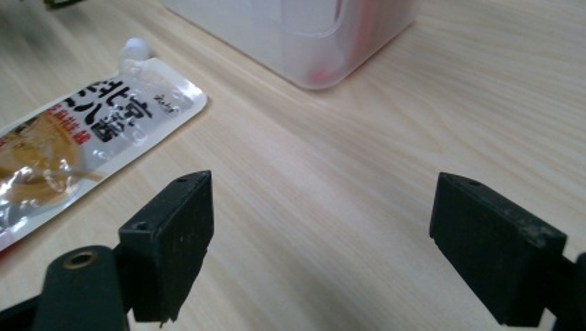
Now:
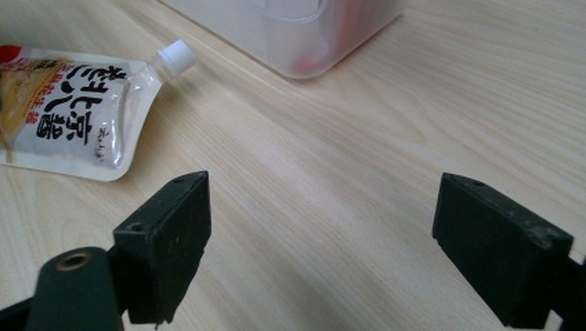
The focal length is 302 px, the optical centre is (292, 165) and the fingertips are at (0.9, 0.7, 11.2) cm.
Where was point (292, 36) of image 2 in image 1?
[308, 49]
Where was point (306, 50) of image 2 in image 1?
[321, 62]
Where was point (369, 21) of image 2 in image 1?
[383, 30]
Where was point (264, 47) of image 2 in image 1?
[280, 59]
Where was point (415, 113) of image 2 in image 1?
[430, 122]
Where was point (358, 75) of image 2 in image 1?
[373, 84]
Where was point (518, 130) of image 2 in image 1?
[536, 137]
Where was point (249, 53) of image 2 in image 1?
[264, 64]
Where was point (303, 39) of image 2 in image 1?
[319, 52]
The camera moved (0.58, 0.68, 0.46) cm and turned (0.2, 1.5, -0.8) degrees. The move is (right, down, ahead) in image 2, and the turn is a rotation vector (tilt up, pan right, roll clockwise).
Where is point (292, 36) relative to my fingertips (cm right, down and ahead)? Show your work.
In image 1: (308, 49)
Lens distortion: small
Corrected for the turn = (308, 49) rotated by (-0.2, -1.5, 0.8) degrees = (302, 51)
Shift in y = 51 − 36 = 15 px
Pixels from centre = 51 − 165 = -114 px
Depth = (focal length × move down − pixels from centre × move ahead) ÷ shift = (302 × 0.68 − (-114) × 0.46) ÷ 15 = (205.36 − (-52.44)) ÷ 15 = 257.8 ÷ 15 = 17.2 cm
Right of the camera = (x − centre x) × depth ÷ focal length = (292 − 292) × 17.2 ÷ 302 = 0.0 cm
Down from the camera = (y − centre y) × depth ÷ focal length = (36 − 165) × 17.2 ÷ 302 = -7.3 cm
Offset = (right, down, depth) − fingertips = (0.0, -7.3, 17.2) − (0.9, 0.7, 11.2) = (-0.9, -8.0, 6.0) cm
Between the fingers? no
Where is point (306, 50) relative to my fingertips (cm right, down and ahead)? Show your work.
In image 1: (321, 62)
Lens distortion: small
Corrected for the turn = (321, 62) rotated by (-0.2, -1.5, 0.8) degrees = (314, 64)
Shift in y = 64 − 50 = 14 px
Pixels from centre = 64 − 165 = -101 px
Depth = (focal length × move down − pixels from centre × move ahead) ÷ shift = (302 × 0.68 − (-101) × 0.46) ÷ 14 = (205.36 − (-46.46)) ÷ 14 = 251.82 ÷ 14 = 18.0 cm
Right of the camera = (x − centre x) × depth ÷ focal length = (306 − 292) × 18.0 ÷ 302 = 0.8 cm
Down from the camera = (y − centre y) × depth ÷ focal length = (50 − 165) × 18.0 ÷ 302 = -6.9 cm
Offset = (right, down, depth) − fingertips = (0.8, -6.9, 18.0) − (0.9, 0.7, 11.2) = (-0.1, -7.6, 6.8) cm
Between the fingers? no
